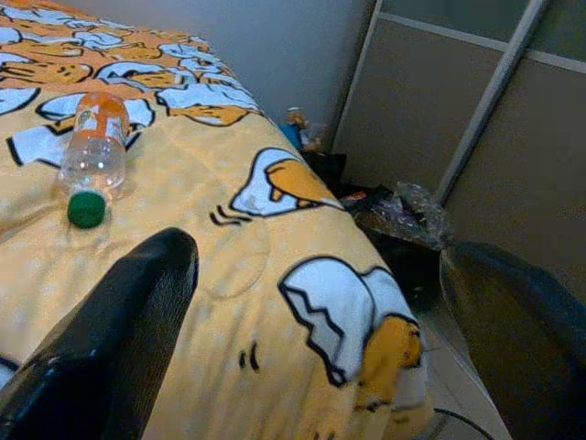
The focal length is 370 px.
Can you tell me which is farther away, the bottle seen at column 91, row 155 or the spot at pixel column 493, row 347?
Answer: Looks like the bottle seen at column 91, row 155.
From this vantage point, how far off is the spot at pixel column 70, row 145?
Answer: The spot at pixel column 70, row 145 sits about 0.364 m away.
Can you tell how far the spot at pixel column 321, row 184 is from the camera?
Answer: Around 0.505 m.
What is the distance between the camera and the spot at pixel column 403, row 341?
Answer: It's 0.401 m away.
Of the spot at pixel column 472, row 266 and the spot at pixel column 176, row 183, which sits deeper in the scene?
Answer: The spot at pixel column 176, row 183, I'd say.
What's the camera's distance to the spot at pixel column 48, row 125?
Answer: Roughly 0.434 m.
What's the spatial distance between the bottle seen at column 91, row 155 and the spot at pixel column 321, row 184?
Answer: Close to 0.274 m.
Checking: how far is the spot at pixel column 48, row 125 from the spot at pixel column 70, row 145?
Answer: 0.104 m or so.
